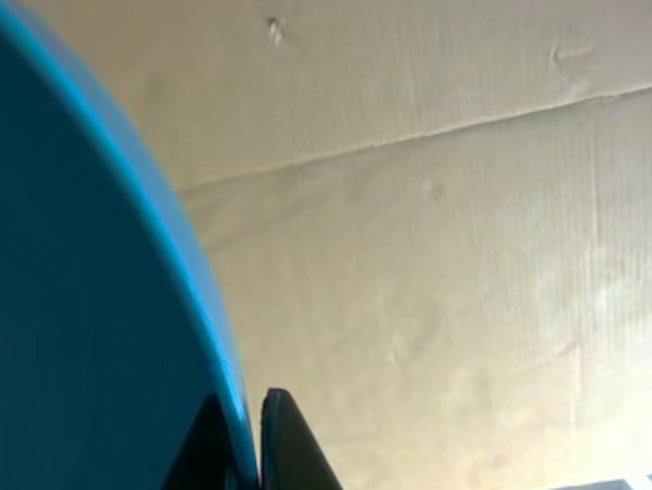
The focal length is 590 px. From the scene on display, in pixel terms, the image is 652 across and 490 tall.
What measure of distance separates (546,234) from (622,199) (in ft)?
0.21

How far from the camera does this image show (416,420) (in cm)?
60.0

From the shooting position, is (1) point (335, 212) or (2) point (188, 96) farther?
(1) point (335, 212)

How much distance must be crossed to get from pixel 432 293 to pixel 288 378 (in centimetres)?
15.9

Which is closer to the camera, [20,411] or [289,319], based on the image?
[20,411]

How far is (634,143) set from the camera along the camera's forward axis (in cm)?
50.4

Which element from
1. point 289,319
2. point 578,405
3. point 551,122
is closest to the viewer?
point 551,122

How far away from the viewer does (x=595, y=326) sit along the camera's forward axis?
0.57m

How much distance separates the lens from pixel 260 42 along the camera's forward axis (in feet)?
1.47

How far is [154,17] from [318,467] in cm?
43.7

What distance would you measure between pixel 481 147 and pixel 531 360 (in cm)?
21.6

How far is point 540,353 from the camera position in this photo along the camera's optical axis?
1.897 feet

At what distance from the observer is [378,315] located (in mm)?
551

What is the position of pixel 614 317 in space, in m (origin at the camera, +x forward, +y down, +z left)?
(0.568, 0.065, -0.258)

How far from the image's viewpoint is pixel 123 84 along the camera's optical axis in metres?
0.45

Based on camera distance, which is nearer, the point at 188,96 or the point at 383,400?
the point at 188,96

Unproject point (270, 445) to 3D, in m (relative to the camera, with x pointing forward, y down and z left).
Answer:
(0.074, 0.025, 0.007)

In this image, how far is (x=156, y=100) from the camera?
0.46 m

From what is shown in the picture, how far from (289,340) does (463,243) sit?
180 millimetres

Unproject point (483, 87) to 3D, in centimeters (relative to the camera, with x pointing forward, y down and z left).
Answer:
(47.7, -12.4, -12.2)

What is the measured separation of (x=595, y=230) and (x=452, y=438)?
243 mm

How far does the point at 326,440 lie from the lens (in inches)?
23.72

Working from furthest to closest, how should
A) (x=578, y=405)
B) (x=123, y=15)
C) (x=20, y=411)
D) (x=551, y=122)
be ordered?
(x=578, y=405) → (x=551, y=122) → (x=123, y=15) → (x=20, y=411)
